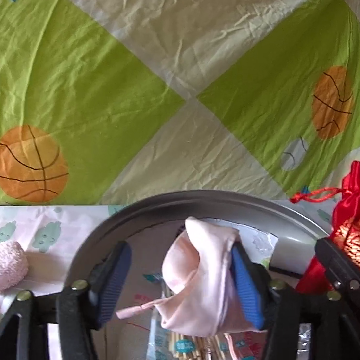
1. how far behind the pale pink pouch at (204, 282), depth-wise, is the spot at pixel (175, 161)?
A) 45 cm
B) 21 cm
B
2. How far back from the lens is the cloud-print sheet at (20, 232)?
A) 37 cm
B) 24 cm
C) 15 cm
B
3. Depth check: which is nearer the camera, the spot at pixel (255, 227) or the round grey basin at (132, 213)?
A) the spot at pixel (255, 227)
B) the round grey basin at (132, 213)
B
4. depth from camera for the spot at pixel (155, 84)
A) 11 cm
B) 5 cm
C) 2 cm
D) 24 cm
D
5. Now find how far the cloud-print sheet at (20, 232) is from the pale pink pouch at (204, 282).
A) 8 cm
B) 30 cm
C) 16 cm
B
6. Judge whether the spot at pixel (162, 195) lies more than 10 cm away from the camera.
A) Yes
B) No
A
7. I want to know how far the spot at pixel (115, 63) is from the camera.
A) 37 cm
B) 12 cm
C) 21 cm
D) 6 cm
C
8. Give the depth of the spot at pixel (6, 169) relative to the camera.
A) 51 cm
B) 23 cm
B
